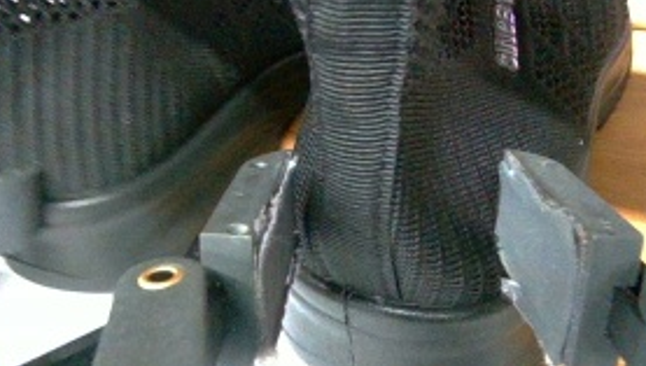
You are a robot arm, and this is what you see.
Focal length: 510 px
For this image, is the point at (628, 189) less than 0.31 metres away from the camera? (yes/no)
Yes
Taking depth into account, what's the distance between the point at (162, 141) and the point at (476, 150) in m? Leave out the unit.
0.110
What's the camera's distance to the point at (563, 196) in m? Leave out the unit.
0.077
